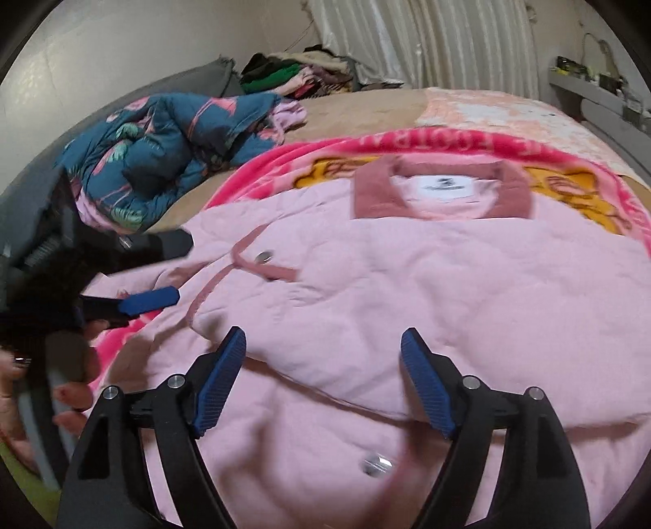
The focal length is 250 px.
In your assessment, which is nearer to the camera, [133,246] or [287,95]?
[133,246]

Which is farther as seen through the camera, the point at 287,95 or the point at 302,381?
the point at 287,95

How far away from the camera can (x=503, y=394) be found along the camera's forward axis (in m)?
0.063

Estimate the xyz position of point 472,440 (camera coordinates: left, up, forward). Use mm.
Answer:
(-40, -47, 46)

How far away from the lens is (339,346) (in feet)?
0.473

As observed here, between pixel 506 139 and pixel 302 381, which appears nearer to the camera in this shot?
pixel 302 381

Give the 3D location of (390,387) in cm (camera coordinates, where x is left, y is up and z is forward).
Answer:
(-3.6, -6.5, 12.1)

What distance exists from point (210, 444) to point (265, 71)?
2161 mm

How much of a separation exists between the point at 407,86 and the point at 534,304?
2.501 meters

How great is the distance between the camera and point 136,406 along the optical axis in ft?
0.190

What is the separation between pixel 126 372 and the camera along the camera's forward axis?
0.182 metres

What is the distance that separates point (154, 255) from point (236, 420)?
0.402 ft

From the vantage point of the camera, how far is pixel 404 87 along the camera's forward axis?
1787 mm

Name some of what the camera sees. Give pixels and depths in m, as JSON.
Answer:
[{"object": "dark blue floral quilt", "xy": [162, 150], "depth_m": 0.561}]

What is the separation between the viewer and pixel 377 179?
0.290 metres

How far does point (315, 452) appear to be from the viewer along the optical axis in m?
0.121

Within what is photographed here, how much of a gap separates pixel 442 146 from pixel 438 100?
673 mm

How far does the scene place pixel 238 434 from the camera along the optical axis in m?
0.135
